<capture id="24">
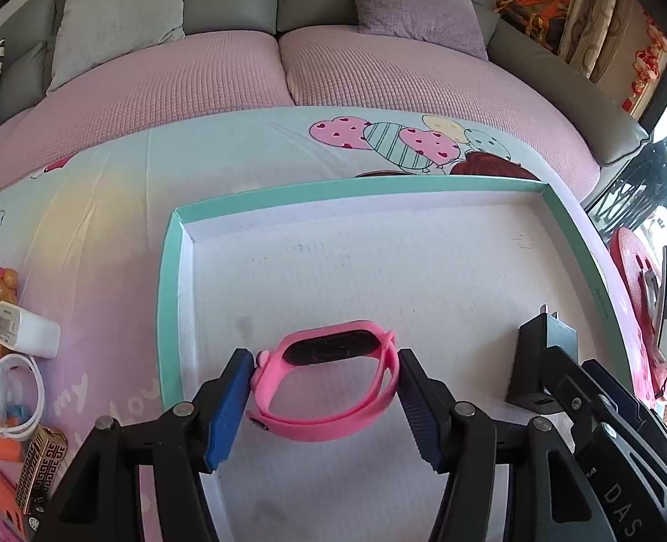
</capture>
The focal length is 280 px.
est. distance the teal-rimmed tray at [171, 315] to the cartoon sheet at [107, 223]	11.8 cm
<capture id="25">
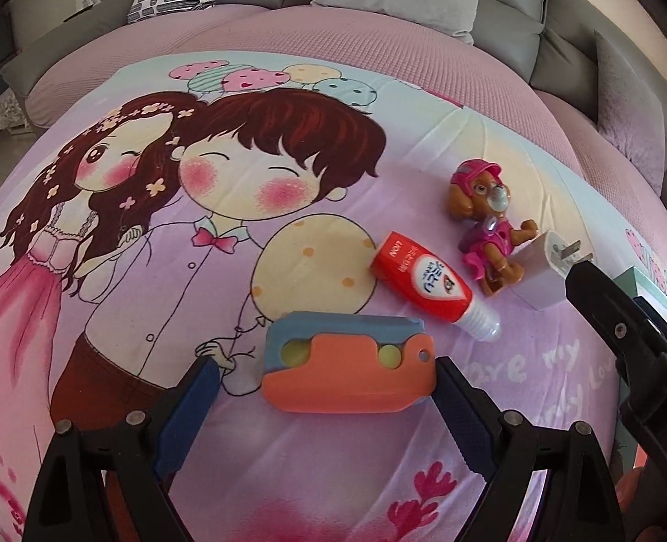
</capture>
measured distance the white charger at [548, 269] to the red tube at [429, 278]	7.3 cm
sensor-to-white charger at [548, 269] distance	12.1 cm
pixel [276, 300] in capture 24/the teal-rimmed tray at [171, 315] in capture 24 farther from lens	pixel [276, 300] in capture 24
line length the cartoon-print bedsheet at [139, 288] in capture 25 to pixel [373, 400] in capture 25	12.4 cm
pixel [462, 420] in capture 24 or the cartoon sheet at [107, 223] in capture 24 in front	pixel [462, 420] in capture 24
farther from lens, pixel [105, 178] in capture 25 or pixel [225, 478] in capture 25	pixel [105, 178] in capture 25
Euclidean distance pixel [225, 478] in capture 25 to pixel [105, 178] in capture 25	20.0 cm
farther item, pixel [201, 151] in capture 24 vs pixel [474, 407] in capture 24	pixel [201, 151] in capture 24
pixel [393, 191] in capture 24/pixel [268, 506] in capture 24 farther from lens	pixel [393, 191] in capture 24
